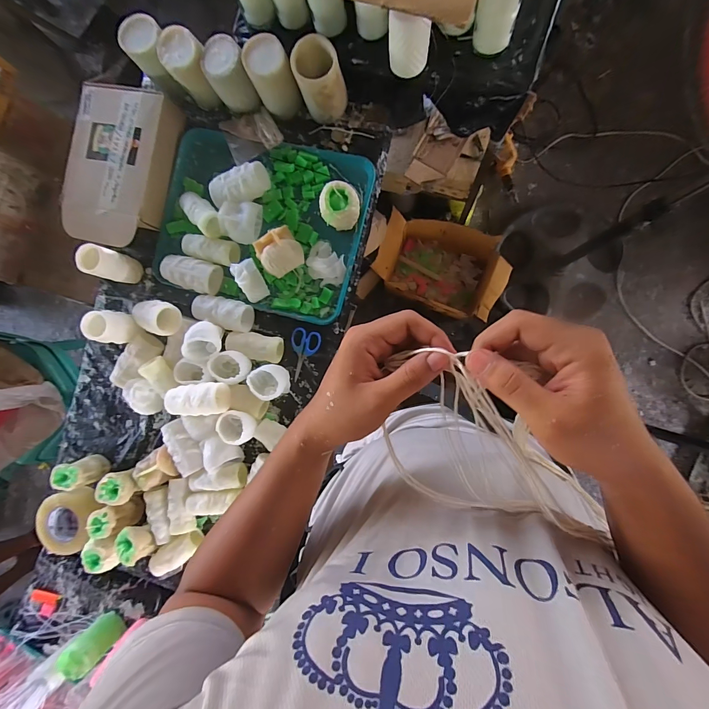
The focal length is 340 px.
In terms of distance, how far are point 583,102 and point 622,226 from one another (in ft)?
2.319

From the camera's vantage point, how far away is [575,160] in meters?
1.254

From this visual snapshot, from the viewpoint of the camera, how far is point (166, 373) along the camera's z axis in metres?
0.722

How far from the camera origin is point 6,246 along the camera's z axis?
103.4 centimetres

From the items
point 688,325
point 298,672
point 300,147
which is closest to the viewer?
point 298,672

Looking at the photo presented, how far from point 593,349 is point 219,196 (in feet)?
2.339

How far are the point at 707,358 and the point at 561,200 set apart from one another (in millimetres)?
739

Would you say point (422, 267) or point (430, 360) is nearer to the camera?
point (430, 360)

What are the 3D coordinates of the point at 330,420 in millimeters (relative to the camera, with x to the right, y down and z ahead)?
(-19, 52, 269)

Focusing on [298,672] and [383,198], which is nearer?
[298,672]

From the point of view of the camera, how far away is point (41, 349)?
1124mm

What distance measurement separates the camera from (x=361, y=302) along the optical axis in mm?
1266

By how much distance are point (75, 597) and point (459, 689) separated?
1008 mm

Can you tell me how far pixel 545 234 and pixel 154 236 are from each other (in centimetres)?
125.7

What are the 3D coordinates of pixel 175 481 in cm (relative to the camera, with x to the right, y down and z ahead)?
(-37.3, 26.4, 71.8)

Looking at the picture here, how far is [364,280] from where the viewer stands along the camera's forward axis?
120.9cm

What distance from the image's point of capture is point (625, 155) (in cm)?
120.6

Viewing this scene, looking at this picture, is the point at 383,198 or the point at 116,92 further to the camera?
the point at 383,198

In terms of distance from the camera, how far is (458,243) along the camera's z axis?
1240 millimetres

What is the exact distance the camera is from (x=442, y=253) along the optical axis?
50.89 inches

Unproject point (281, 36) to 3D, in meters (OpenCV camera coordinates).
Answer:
(-0.148, -0.646, 0.698)

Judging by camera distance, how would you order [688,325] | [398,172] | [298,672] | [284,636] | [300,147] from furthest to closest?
[688,325], [398,172], [300,147], [284,636], [298,672]

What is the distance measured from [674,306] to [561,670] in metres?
1.473
